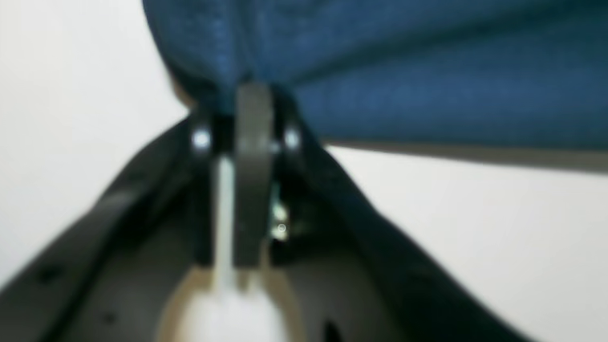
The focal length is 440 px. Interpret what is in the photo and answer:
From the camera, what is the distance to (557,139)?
0.415 ft

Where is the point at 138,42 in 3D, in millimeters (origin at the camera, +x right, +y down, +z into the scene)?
(-44, -34, 109)

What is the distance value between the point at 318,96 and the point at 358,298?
0.062m

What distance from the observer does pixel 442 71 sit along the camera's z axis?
0.403 ft

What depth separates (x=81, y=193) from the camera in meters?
0.112

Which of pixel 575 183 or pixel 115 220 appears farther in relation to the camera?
pixel 575 183

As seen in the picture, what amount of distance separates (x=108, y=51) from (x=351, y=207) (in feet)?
0.251

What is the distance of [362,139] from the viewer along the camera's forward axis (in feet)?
0.402

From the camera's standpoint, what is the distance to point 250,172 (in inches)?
3.68

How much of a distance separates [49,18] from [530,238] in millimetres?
147

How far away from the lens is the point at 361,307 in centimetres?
7.0

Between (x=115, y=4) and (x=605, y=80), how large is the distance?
5.20 inches

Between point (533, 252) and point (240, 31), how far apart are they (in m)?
0.103

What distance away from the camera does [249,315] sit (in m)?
0.124

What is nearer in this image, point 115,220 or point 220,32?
point 115,220

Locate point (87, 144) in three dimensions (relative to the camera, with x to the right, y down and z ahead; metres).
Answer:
(-0.059, -0.007, 0.111)

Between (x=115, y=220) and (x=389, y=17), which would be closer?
(x=115, y=220)

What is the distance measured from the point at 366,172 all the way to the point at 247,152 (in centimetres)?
4.7

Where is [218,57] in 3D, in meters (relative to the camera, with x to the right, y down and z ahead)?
(-0.021, -0.028, 0.105)

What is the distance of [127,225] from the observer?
2.71 inches

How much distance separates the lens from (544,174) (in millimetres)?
136
